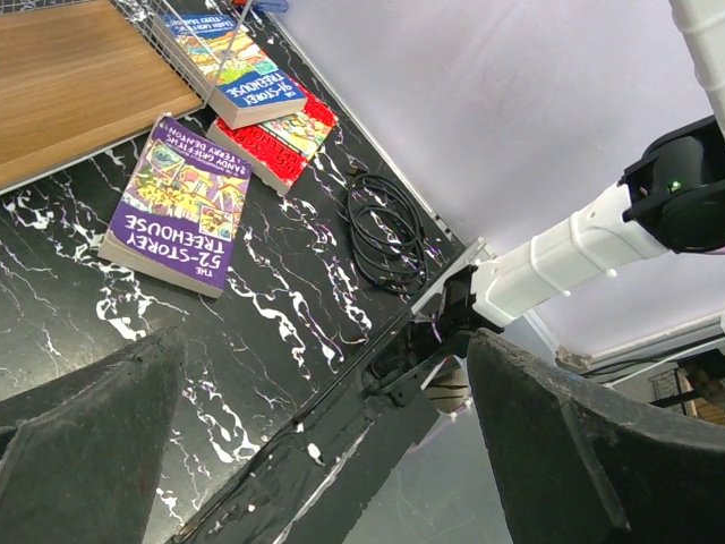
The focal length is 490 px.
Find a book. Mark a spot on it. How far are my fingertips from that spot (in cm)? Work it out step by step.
Where the fingertips would meet: pixel (325, 335), depth ≈ 14.9 cm
Book: pixel (170, 235), depth ≈ 52.5 cm
Ahead = object depth - fingertip depth = 52.5 - 14.9 = 37.6 cm
Right of the fingertips ≈ -17.2 cm
Down from the fingertips ≈ -6.2 cm
Total distance = √(ahead² + right² + down²) = √(37.6² + (-17.2)² + (-6.2)²) = 41.8 cm
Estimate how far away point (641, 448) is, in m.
0.07
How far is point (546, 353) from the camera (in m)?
0.85
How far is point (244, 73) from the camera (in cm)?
67.9
